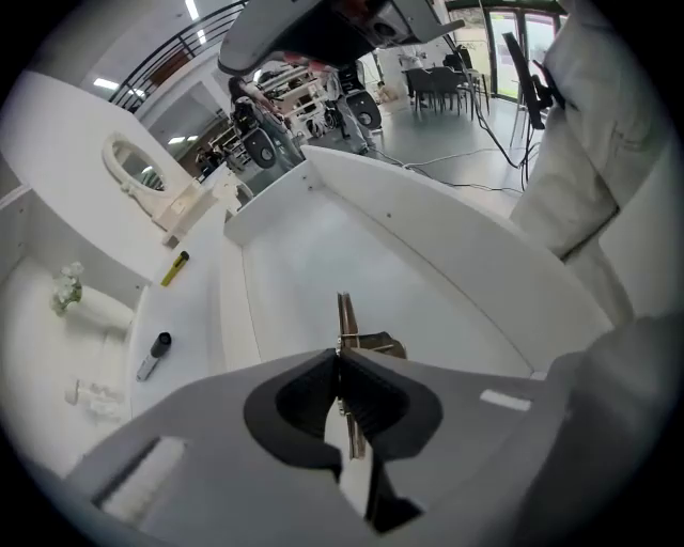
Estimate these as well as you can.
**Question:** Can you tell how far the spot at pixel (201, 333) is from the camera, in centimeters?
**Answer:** 10.6

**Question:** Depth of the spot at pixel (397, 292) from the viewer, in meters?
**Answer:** 0.196

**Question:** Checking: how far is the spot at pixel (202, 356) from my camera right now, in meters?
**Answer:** 0.093

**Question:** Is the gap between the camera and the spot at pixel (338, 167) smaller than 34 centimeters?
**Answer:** yes

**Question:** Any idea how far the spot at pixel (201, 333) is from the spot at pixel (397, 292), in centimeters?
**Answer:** 21.1

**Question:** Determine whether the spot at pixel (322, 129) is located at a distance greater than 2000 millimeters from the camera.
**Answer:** yes

